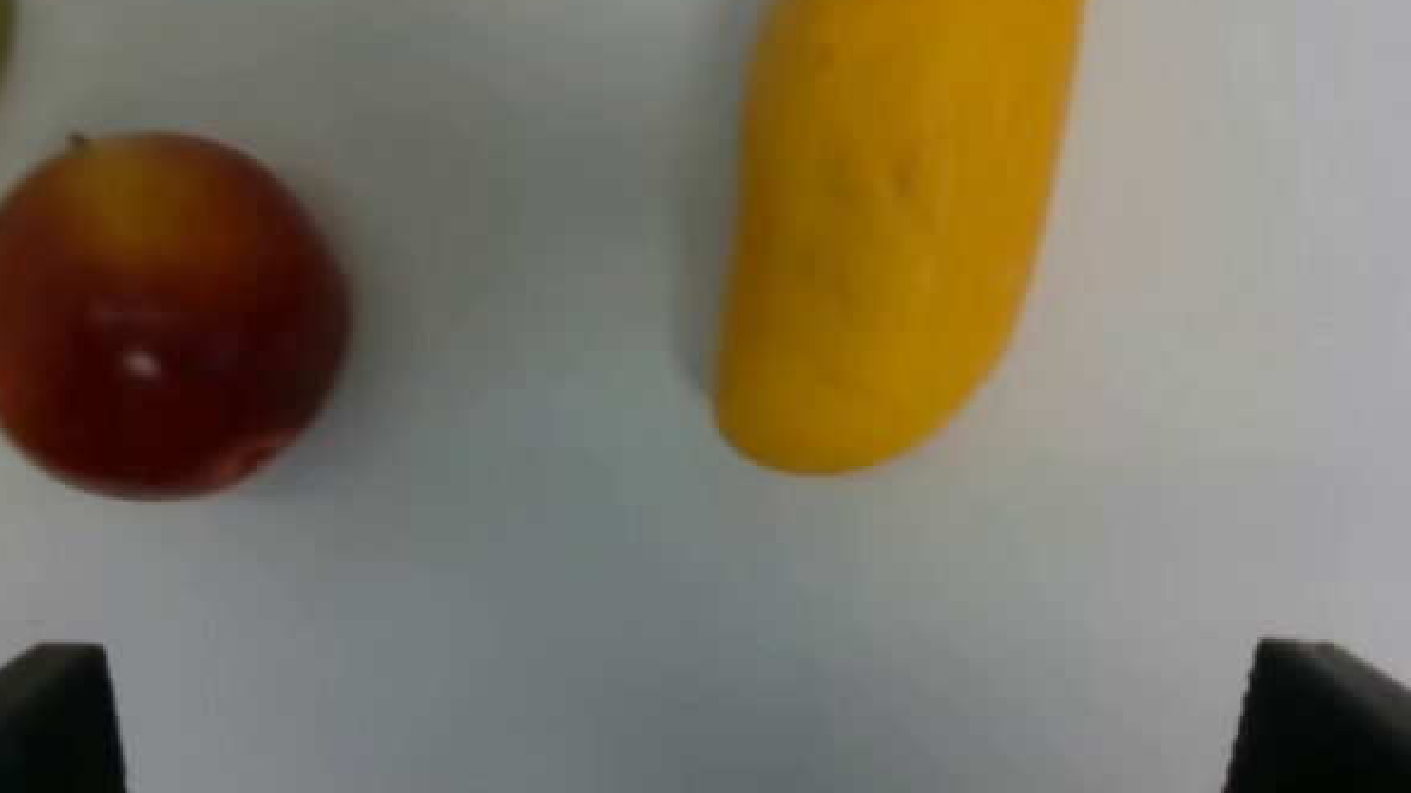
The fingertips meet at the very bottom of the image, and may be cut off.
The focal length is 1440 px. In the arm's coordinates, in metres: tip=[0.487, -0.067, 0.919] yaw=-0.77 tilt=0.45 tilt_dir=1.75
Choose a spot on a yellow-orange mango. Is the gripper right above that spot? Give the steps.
Yellow-orange mango: pixel (900, 162)
Spot straight below the gripper: (1006, 421)
Error right in the image ~ -0.014 m
Error up in the image ~ 0.053 m
Image right, in the arm's axes = (cos(yaw), sin(yaw)) = (cos(-0.77), sin(-0.77)) = (0.718, -0.696)
Image up, in the arm's axes = (-sin(yaw), cos(yaw)) = (0.696, 0.718)
Move = error right * image right + error up * image up = -0.014 * (0.718, -0.696) + 0.053 * (0.696, 0.718) = (0.027, 0.048) m
Target = tip + move = (0.487, -0.067) + (0.027, 0.048) = (0.514, -0.019) m
Distance to move = sqrt(0.027**2 + 0.048**2) = 0.055 m
Lined up (within 0.02 m)? 0.055 >= 0.02, so no
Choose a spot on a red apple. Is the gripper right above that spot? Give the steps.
Red apple: pixel (155, 313)
Spot straight below the gripper: (1006, 421)
Error right in the image ~ -0.140 m
Error up in the image ~ 0.027 m
Image right, in the arm's axes = (cos(yaw), sin(yaw)) = (cos(-0.77), sin(-0.77)) = (0.718, -0.696)
Image up, in the arm's axes = (-sin(yaw), cos(yaw)) = (0.696, 0.718)
Move = error right * image right + error up * image up = -0.140 * (0.718, -0.696) + 0.027 * (0.696, 0.718) = (-0.082, 0.117) m
Target = tip + move = (0.487, -0.067) + (-0.082, 0.117) = (0.405, 0.050) m
Distance to move = sqrt((-0.082)**2 + 0.117**2) = 0.143 m
Lined up (within 0.02 m)? 0.143 >= 0.02, so no
